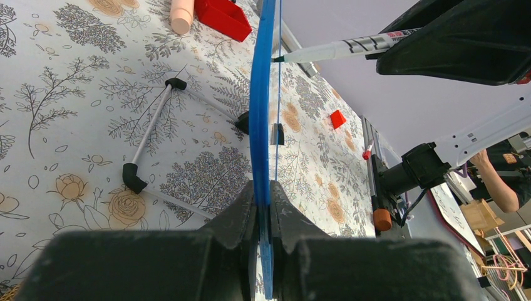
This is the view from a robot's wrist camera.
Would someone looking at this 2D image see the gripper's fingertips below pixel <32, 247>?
no
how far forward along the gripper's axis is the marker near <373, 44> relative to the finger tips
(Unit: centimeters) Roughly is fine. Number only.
7
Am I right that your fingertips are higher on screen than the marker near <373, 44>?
no
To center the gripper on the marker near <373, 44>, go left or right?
right
